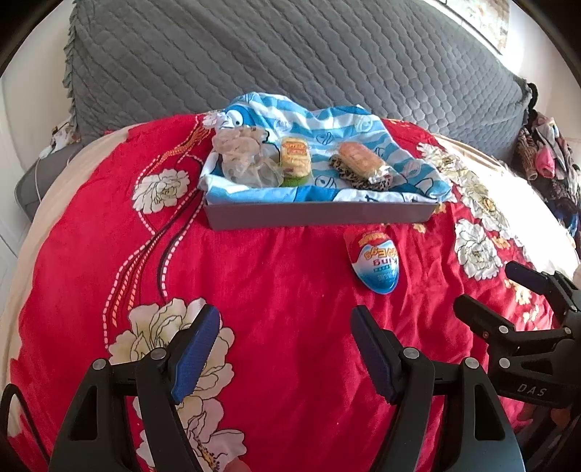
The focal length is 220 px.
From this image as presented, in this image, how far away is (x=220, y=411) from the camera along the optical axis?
0.423 feet

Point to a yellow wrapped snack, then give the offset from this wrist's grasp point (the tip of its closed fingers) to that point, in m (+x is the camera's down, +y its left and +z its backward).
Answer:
(295, 158), offset (-0.147, -0.011, -0.133)

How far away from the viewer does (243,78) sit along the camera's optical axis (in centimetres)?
46.8

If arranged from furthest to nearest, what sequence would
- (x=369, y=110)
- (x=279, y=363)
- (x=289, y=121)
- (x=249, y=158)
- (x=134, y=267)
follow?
(x=369, y=110)
(x=289, y=121)
(x=249, y=158)
(x=134, y=267)
(x=279, y=363)

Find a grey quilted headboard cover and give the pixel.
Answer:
(291,55)

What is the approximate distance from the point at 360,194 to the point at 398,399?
22.5 cm

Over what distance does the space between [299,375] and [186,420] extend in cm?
10.0

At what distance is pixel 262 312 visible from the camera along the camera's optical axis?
195 mm

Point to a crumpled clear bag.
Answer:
(243, 156)

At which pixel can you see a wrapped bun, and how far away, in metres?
(360, 158), 0.276 metres

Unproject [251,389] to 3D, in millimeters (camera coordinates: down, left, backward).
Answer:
(110, 28, -150)

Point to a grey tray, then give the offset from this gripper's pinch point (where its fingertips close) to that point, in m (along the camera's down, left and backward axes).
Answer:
[320,216], offset (-0.071, -0.038, -0.121)

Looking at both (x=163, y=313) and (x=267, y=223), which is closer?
(x=163, y=313)

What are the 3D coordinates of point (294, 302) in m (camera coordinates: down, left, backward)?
(0.050, -0.007, -0.203)

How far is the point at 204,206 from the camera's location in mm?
223

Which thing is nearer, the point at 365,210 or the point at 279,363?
the point at 279,363

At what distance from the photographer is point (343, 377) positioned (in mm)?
156

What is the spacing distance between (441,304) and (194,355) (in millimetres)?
239

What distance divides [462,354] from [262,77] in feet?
2.28

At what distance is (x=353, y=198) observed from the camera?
0.803 feet

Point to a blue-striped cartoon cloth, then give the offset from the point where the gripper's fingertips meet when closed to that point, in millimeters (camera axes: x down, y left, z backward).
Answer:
[327,138], offset (-237, -74, -241)

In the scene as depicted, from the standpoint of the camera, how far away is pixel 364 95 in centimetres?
54.1

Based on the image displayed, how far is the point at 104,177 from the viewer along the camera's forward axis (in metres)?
0.26
